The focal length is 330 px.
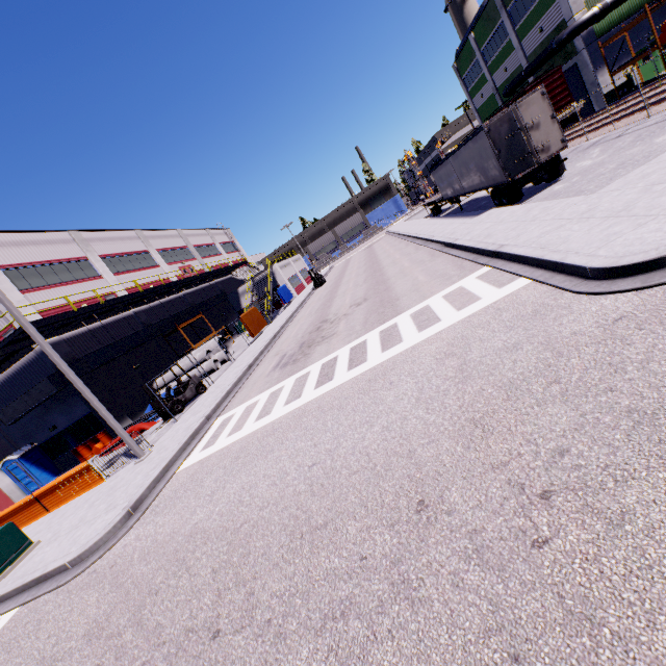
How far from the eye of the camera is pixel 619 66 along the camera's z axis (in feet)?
85.5

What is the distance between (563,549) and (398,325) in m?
7.45

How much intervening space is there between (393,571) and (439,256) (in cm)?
1371

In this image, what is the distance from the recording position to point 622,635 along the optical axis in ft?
6.68

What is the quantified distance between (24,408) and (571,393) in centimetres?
2757

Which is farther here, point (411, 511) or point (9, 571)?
point (9, 571)

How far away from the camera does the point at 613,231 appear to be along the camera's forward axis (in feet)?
20.9

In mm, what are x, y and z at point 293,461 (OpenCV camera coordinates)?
(-733, 2414, 6254)

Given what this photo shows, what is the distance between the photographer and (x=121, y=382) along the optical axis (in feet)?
77.6

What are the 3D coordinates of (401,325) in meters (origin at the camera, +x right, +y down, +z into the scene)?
(1.97, -0.23, 9.63)

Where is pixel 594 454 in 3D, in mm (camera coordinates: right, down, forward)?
(2447, 1133, 3113)

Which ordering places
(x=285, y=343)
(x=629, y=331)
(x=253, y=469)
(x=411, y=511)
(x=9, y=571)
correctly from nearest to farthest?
(x=411, y=511) → (x=629, y=331) → (x=253, y=469) → (x=9, y=571) → (x=285, y=343)

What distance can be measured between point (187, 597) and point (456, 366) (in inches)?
211

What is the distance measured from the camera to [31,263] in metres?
22.3

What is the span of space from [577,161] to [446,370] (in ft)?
57.6

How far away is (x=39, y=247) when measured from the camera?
76.9 feet

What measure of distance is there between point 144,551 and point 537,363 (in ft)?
25.8

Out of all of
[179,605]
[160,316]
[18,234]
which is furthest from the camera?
[160,316]

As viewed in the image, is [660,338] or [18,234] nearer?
[660,338]

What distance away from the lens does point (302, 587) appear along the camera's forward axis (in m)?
3.68

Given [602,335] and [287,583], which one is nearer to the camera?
[287,583]

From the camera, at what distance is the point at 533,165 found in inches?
575

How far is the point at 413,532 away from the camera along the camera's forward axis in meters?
3.49
